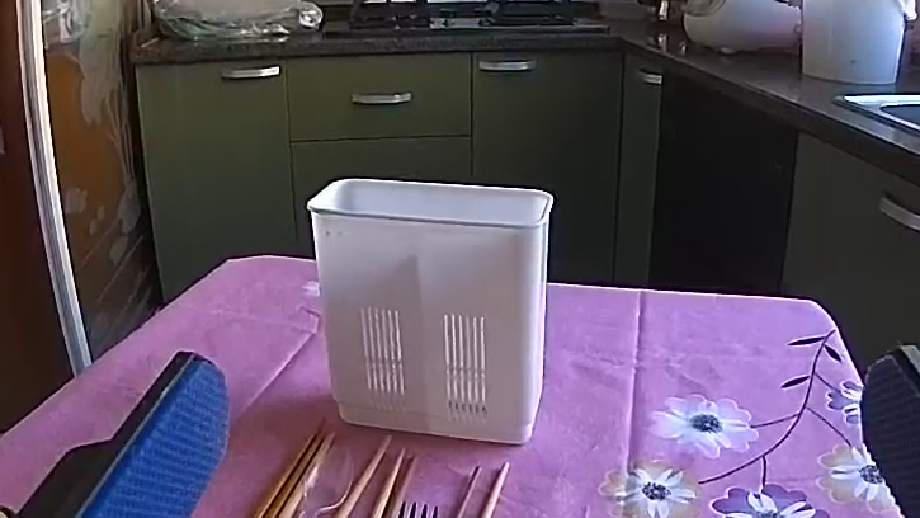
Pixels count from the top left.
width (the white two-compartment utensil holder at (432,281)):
13.8 centimeters
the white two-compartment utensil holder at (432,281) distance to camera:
45.3 centimeters
